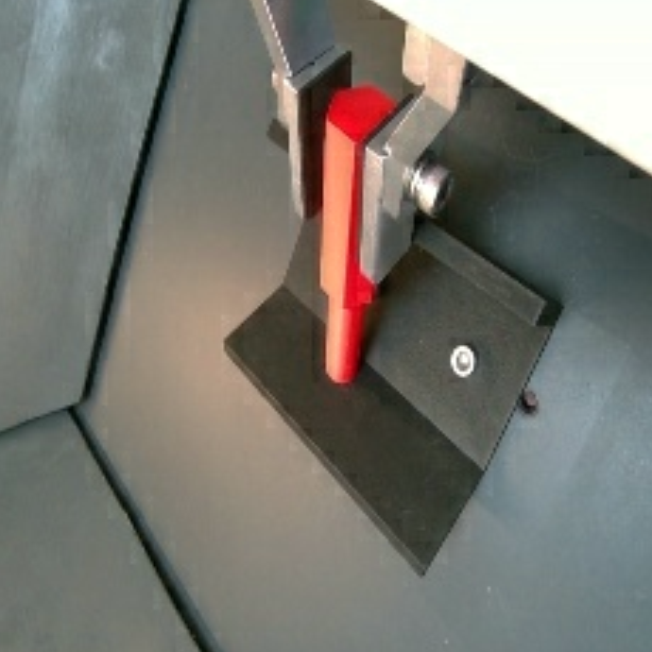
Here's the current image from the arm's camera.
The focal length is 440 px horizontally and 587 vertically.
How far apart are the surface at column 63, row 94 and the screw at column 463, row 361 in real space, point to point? Approximately 28.4 cm
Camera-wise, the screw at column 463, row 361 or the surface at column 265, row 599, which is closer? The screw at column 463, row 361
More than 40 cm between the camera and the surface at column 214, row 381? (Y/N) N
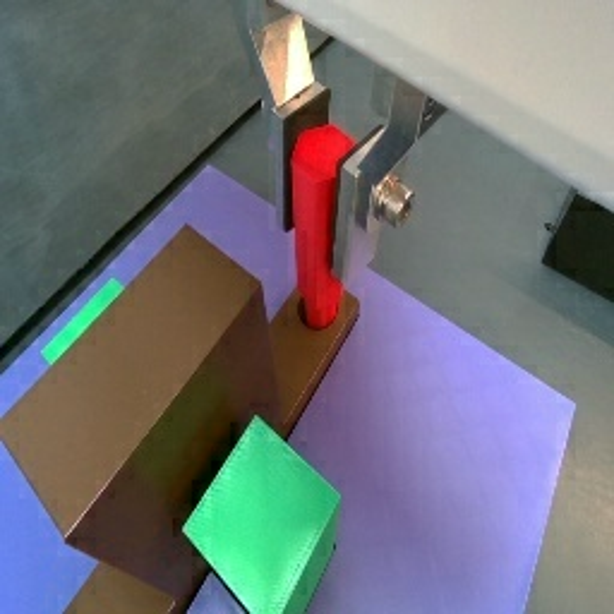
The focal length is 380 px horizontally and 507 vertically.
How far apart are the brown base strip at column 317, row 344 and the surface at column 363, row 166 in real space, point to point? Approximately 8.0 cm
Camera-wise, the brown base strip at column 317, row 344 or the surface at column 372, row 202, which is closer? The surface at column 372, row 202
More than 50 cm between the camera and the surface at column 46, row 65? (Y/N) N
